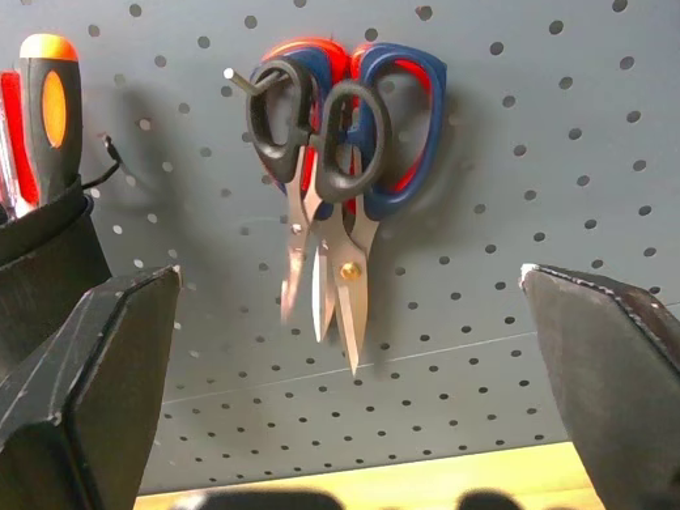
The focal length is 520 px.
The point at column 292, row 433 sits 36.2 cm from the camera.
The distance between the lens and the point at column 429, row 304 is 28.8 cm.
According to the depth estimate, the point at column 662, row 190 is 24.0 cm from the camera.
